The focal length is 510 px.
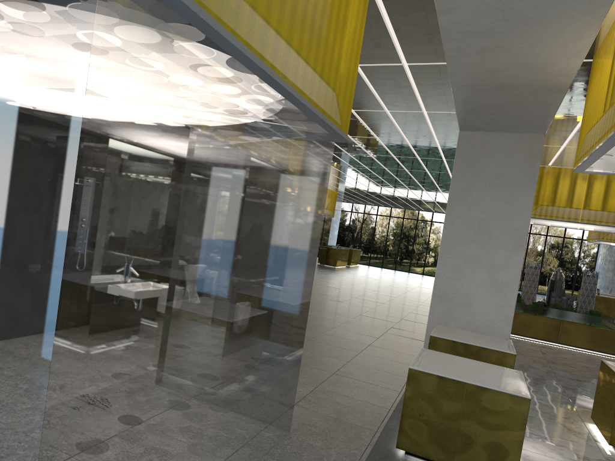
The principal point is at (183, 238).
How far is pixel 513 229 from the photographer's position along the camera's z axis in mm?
11006

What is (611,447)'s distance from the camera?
7.94 m

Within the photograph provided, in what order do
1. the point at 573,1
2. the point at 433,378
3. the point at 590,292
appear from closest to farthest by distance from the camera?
the point at 573,1
the point at 433,378
the point at 590,292

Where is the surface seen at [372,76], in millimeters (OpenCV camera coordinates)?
(3820, -3249, 10288)

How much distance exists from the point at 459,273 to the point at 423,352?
4961mm

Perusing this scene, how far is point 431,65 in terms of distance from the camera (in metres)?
9.17

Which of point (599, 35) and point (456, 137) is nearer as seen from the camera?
point (599, 35)

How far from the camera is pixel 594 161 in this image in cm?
687

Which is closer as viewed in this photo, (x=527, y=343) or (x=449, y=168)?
(x=527, y=343)

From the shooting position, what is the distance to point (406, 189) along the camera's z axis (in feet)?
101

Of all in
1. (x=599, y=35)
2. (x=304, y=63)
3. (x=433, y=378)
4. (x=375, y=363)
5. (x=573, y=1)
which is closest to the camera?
(x=304, y=63)

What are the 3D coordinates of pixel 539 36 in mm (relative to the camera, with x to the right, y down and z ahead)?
(4298, -2423, 6164)

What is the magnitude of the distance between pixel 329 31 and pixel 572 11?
261 centimetres

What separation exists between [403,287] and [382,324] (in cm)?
1653

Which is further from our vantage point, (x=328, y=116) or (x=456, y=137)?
(x=456, y=137)

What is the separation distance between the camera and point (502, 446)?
590cm

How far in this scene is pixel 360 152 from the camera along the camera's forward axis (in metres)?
19.7

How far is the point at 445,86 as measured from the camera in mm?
10278

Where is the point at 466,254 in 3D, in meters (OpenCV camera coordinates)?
(6.32, 0.37, 11.44)

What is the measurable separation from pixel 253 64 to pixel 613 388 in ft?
27.1

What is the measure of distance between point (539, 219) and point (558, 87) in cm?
1221

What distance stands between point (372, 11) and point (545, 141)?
30.9 ft

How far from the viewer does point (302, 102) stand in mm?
4867
